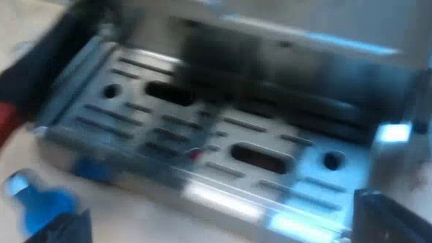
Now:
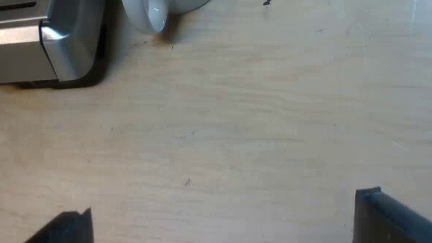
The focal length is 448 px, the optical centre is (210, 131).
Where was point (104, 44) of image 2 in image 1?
hidden
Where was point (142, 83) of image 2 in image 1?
out of view
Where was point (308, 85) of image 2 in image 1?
out of view
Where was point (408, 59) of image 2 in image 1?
out of view
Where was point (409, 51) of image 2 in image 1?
out of view
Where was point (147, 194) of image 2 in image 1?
out of view
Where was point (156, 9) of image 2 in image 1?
out of view
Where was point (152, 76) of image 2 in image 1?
out of view
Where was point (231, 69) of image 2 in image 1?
out of view
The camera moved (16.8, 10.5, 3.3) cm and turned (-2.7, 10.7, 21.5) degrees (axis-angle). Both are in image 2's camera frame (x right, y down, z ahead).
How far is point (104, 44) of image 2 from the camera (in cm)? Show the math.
Same point in image 1: hidden, so can't triangulate
Depth by eye: about 37.0 cm
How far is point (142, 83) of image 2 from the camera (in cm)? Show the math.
Same point in image 1: out of view, so can't triangulate
Depth by eye: about 34.4 cm
